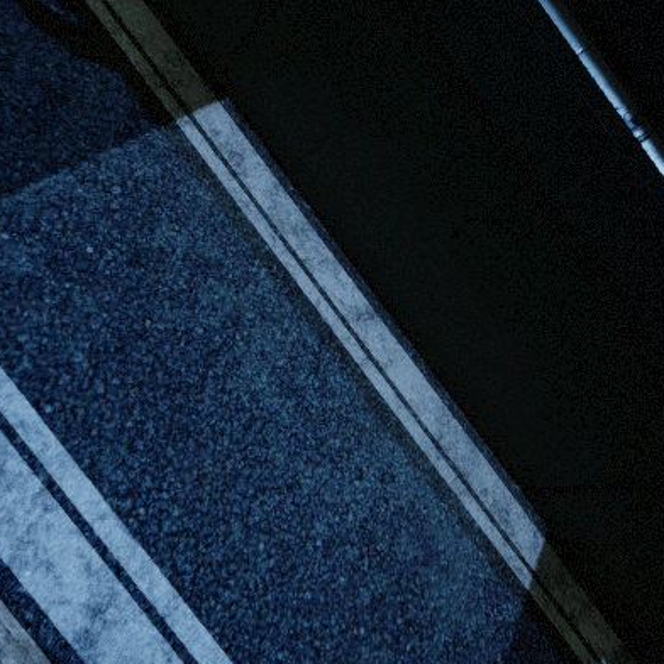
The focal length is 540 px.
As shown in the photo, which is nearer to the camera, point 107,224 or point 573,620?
point 107,224

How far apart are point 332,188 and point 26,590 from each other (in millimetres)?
4490

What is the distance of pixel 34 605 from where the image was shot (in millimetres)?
3503

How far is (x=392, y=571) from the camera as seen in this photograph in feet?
18.0

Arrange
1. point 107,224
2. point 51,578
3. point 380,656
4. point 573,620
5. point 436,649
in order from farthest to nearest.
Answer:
point 573,620
point 436,649
point 380,656
point 107,224
point 51,578

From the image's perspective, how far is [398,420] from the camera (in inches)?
241

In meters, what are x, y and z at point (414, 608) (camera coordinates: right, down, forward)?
(0.69, 2.52, 5.54)

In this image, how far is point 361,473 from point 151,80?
4.52 m

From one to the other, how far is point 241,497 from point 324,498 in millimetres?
882

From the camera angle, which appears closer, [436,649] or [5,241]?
[5,241]

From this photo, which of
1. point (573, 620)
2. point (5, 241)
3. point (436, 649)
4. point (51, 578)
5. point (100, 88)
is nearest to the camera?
point (51, 578)

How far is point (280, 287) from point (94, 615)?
126 inches

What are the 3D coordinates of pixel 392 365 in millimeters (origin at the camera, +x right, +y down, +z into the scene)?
(617, 328, 6297)

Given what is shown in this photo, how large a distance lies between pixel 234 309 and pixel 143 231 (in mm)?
1128

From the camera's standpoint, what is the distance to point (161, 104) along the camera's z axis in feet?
17.0

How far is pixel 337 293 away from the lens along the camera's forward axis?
6067 millimetres

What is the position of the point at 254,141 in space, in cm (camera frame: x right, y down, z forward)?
(-89, -218, 590)

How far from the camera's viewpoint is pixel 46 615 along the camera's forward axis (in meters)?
3.54

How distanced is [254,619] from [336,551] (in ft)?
3.17

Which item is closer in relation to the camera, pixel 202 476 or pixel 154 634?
pixel 154 634

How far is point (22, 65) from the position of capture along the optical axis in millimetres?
4289

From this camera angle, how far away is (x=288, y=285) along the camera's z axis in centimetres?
563

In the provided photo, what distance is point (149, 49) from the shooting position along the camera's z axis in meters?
5.27
